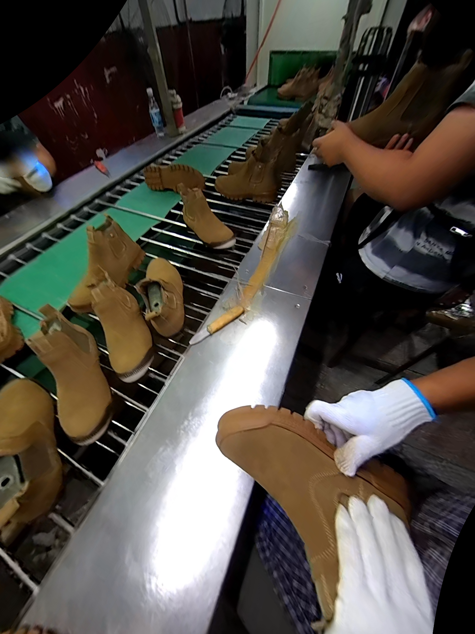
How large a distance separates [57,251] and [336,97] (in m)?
1.27

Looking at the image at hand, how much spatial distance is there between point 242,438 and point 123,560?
256mm

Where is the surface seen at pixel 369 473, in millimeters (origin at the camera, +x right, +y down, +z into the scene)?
(185, 220, 295)

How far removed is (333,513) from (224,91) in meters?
2.77

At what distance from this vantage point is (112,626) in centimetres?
28.0

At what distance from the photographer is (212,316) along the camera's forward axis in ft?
1.82

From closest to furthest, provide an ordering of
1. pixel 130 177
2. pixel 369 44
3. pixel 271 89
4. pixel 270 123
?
pixel 369 44 → pixel 130 177 → pixel 270 123 → pixel 271 89

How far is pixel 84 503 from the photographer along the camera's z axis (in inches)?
21.62

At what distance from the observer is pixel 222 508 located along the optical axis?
0.34 metres

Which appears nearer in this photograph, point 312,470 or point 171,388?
point 312,470

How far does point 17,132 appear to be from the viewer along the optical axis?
36.71 inches

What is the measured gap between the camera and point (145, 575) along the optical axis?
305 millimetres

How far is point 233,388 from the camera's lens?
1.464ft

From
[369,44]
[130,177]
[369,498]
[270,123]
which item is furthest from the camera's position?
[270,123]

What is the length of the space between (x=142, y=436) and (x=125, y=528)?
128 mm

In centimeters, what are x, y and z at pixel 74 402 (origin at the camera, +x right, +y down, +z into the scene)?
(-33.2, 17.4, 42.7)

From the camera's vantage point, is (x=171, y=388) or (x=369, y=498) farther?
(x=171, y=388)

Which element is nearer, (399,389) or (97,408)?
(399,389)

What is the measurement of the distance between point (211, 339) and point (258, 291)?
0.635 feet

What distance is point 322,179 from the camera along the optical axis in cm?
108.5

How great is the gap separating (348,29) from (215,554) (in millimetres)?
1440

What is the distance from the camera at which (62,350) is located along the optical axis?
1.364 feet

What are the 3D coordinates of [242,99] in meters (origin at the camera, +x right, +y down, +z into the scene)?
(0.041, -1.862, 1.790)
